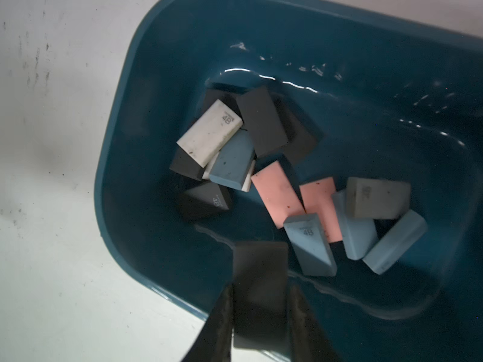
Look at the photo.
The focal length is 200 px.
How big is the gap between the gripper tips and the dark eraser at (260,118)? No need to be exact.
11 cm

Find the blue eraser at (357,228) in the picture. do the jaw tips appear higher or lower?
Lower

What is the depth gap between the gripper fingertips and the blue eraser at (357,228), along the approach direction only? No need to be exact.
5 cm

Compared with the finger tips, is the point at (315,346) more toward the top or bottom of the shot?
Bottom

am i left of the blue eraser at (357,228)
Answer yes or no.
Yes

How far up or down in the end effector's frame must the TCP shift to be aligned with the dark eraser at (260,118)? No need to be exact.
Up by 6 cm

